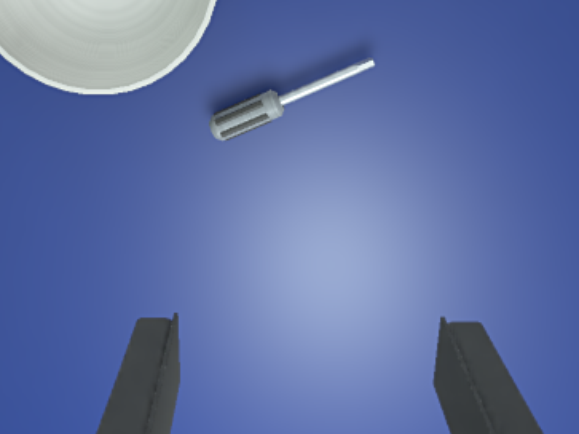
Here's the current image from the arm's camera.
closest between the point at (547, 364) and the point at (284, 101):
the point at (284, 101)
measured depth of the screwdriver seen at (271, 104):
42 centimeters
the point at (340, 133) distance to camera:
44 centimeters
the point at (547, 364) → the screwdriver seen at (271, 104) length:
28 centimeters
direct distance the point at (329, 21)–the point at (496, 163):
14 centimeters
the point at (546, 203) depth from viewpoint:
47 centimeters
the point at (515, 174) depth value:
46 centimeters
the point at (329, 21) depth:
41 centimeters
